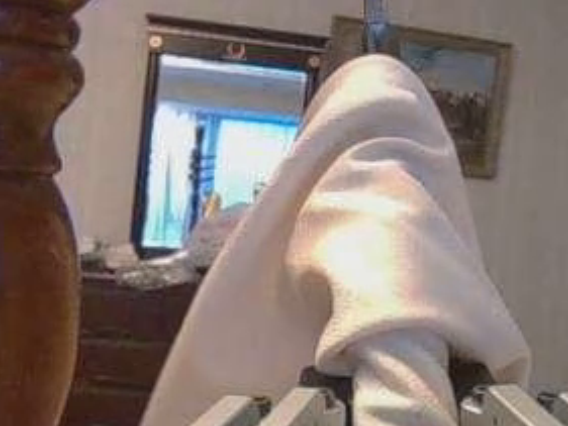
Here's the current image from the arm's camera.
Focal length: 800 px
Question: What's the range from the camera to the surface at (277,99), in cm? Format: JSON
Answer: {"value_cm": 334}

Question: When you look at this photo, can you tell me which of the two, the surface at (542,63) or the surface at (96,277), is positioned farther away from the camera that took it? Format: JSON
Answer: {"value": "surface at (542,63)"}

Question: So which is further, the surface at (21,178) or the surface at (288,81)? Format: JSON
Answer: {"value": "surface at (288,81)"}

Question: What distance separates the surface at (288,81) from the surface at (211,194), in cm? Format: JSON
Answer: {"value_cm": 57}

